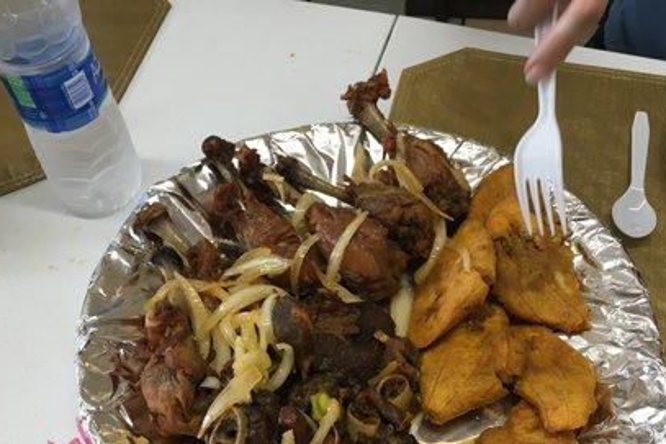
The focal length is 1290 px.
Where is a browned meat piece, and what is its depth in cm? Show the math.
Pixel: (375, 203)
Edge pixels: (279, 159), (434, 235)
Size in the image = sqrt((434 - 279)^2 + (235 - 159)^2) = 173 px
True size ≈ 12.4 cm
Depth = focal length * true size / size in the image = 1290 * 12.4 / 173 = 92.5 cm
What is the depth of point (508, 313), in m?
0.920
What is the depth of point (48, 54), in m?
0.913
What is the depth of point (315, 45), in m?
1.154
